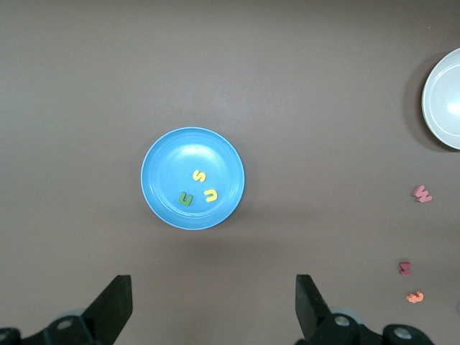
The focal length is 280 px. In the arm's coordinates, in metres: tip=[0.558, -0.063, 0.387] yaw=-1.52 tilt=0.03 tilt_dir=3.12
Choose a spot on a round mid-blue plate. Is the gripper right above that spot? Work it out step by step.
Round mid-blue plate: pixel (192, 172)
Going straight down, the gripper lands at: (227, 183)
Offset right in the image ≈ -0.070 m
Offset up in the image ≈ 0.023 m
Image right, in the arm's axes = (cos(yaw), sin(yaw)) = (cos(-1.52), sin(-1.52)) = (0.051, -0.999)
Image up, in the arm's axes = (-sin(yaw), cos(yaw)) = (0.999, 0.051)
Move = offset right × image right + offset up × image up = -0.070 × (0.051, -0.999) + 0.023 × (0.999, 0.051) = (0.019, 0.071) m
New position = tip + move = (0.558, -0.063) + (0.019, 0.071) = (0.577, 0.008) m
Length of the move = √(0.019² + 0.071²) = 0.073 m
Lined up (within 0.02 m)? 0.073 ≥ 0.02, so no
